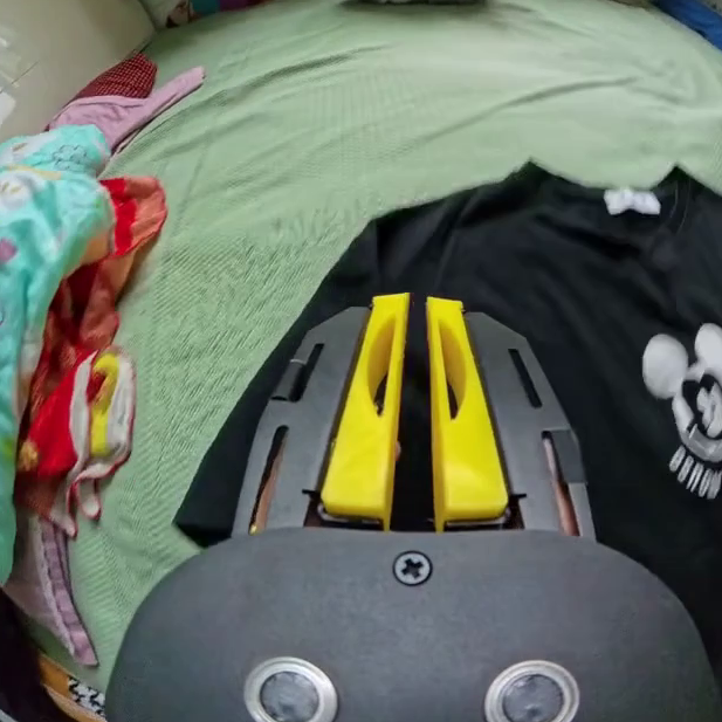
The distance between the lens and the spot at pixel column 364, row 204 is 30.6 centimetres.
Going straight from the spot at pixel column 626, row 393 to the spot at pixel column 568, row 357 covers 6.1 centimetres.
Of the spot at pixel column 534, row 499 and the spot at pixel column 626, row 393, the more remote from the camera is the spot at pixel column 626, row 393.
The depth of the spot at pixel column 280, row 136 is 38.4 centimetres.
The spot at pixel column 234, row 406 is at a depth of 25.7 centimetres.
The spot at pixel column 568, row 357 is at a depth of 22.3 centimetres.
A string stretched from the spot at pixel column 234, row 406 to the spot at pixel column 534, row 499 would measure 23.8 centimetres.
